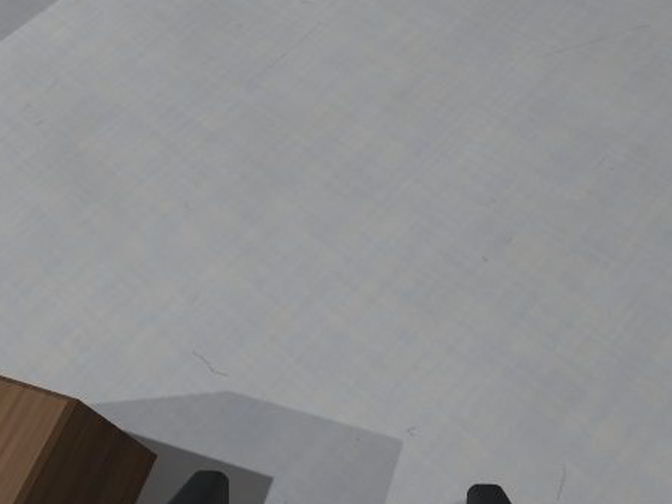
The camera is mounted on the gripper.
### How far back from the lens is the cube at (5, 450)?
Around 12.6 cm.

### what is distance of the spot at pixel (452, 229) to the camera
17.8 cm, roughly.

### Give me the depth of the spot at pixel (216, 349).
Maybe 17.2 cm.

### Which is closer: the spot at pixel (202, 126), the spot at pixel (319, 317)?
The spot at pixel (319, 317), by the look of it.

### what is distance of the spot at pixel (71, 320) to the camera
Estimated at 18.3 cm.

### In this picture, how far from the camera is the spot at pixel (368, 376)?
The camera is 16.2 cm from the spot at pixel (368, 376).

### What's the z-distance of the spot at pixel (147, 355) from the camera?
Roughly 17.4 cm from the viewpoint.

### Determine the distance from the cube at (5, 450) to the spot at pixel (71, 320).
Approximately 6.0 cm.

